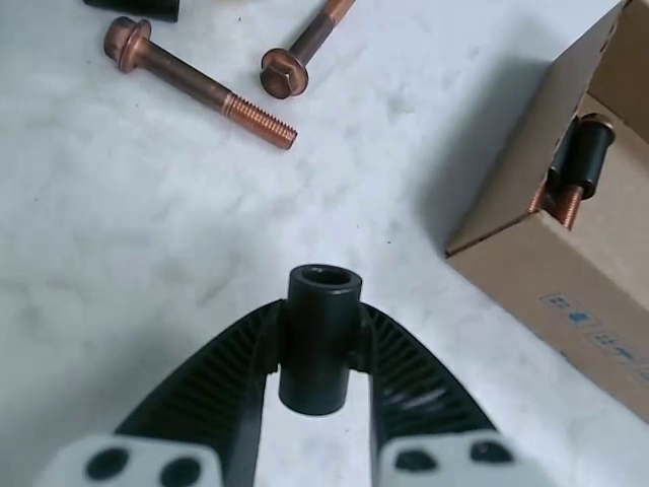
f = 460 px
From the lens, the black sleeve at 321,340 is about 115mm away.
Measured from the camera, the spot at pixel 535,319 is 180mm away.
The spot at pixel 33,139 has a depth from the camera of 149mm.
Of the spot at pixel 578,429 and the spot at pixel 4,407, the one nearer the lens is the spot at pixel 4,407.
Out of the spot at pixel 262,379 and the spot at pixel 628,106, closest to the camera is the spot at pixel 262,379.
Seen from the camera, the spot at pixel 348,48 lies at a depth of 203mm.
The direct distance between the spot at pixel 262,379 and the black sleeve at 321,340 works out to 18mm.
